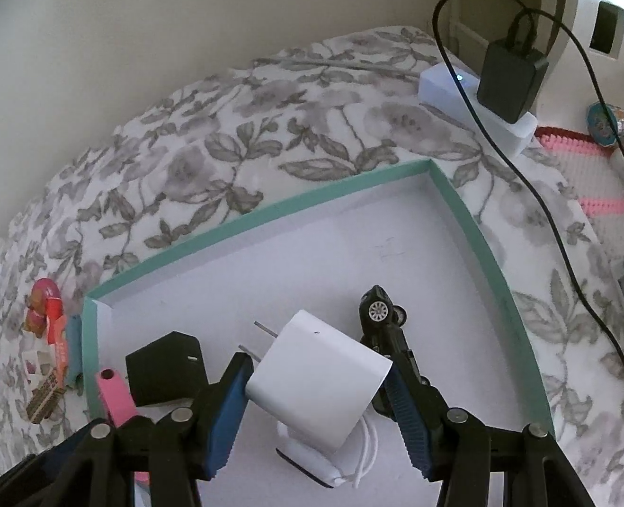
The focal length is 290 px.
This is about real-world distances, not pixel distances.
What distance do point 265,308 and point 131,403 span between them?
10.3cm

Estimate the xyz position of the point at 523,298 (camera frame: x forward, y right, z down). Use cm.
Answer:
(15.5, 14.1, 2.7)

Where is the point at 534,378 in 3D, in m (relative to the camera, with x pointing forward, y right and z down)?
(0.114, 0.123, 0.065)

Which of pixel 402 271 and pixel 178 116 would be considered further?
pixel 178 116

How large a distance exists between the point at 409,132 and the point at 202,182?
0.619 feet

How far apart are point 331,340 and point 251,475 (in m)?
0.121

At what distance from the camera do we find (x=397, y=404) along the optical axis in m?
0.093

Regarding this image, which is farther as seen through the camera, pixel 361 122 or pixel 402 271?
pixel 361 122

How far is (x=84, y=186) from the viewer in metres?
0.317

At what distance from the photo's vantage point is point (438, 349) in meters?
0.153

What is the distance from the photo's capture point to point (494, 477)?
109mm

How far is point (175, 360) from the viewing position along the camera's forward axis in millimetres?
151

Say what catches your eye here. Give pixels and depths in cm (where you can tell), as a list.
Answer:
- black adapter [507, 81]: 15.7 cm
- coiled white cable [349, 460]
- black toy car [389, 337]: 13.3 cm
- tray [226, 233]: 19.3 cm
- white charger [318, 384]: 9.4 cm

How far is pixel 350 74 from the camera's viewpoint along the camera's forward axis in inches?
11.16

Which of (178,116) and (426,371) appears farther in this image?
(178,116)

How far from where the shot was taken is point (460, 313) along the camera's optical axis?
0.519 ft

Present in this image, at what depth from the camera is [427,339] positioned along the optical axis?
0.157 metres

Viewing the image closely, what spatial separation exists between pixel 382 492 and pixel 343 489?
2.3 cm
